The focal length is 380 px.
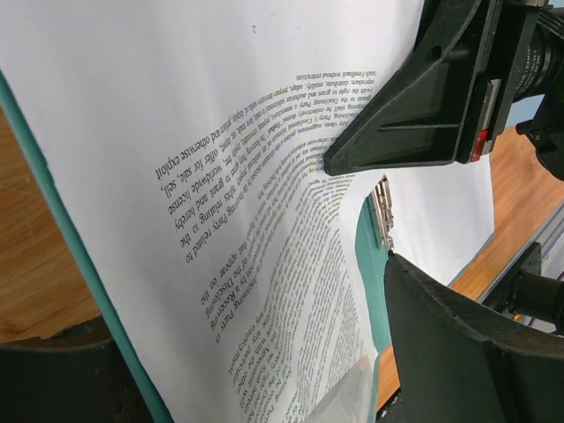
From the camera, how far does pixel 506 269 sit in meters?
0.53

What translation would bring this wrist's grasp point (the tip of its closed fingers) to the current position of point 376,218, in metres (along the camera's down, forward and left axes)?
(-0.013, 0.170, -0.071)

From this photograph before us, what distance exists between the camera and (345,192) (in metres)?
0.26

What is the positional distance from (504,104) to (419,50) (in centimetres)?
5.8

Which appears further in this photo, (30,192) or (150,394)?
(30,192)

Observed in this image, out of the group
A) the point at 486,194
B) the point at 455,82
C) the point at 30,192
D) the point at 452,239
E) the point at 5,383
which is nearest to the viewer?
the point at 5,383

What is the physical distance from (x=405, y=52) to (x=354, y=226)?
13.7 centimetres

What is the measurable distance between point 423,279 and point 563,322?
501 mm

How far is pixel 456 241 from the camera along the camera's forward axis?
423 millimetres

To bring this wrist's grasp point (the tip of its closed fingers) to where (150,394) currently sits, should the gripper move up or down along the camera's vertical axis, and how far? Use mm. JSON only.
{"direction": "down", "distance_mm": 17}

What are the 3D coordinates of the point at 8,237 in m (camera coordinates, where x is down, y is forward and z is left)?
(0.012, 0.176, 0.121)

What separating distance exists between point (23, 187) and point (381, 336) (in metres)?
0.30

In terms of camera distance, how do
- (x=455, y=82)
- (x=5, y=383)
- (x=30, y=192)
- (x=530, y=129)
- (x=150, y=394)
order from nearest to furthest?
(x=5, y=383) < (x=150, y=394) < (x=30, y=192) < (x=455, y=82) < (x=530, y=129)

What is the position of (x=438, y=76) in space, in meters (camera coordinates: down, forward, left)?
(-0.074, 0.202, -0.085)

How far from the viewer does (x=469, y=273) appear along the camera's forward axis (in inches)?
17.94

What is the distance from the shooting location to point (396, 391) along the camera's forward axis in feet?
1.28

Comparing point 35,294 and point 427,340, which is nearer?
point 427,340

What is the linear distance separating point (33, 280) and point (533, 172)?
2.037 feet

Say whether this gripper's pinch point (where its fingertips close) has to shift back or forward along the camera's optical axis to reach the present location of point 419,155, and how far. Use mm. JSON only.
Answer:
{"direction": "forward", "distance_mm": 74}

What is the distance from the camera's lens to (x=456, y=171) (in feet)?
1.31

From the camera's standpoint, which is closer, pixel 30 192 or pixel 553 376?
pixel 553 376

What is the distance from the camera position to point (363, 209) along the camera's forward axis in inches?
11.99

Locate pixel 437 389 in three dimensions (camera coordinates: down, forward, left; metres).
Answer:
(0.041, 0.085, -0.036)

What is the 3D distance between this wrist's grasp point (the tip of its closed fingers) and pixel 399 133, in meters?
0.11

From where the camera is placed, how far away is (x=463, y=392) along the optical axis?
7.2 centimetres

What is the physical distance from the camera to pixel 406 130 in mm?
214

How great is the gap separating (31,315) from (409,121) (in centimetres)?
21.6
